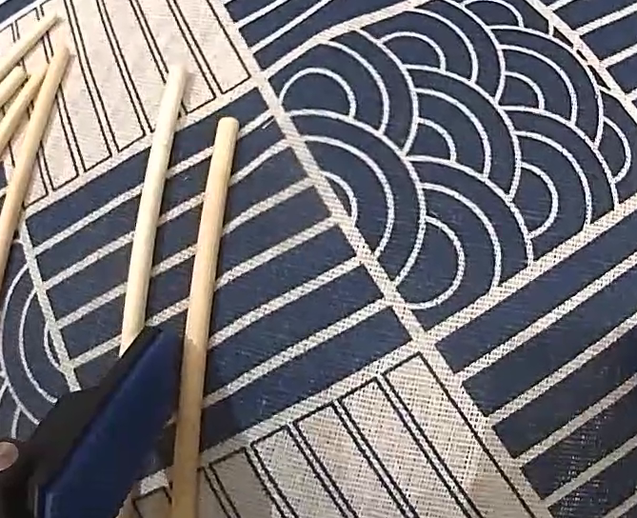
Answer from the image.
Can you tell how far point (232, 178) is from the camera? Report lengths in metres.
0.136 metres.

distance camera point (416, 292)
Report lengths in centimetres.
12.2 centimetres.

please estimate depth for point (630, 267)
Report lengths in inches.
4.5 inches.

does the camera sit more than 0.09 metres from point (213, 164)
Yes.

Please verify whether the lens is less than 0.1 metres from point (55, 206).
No.

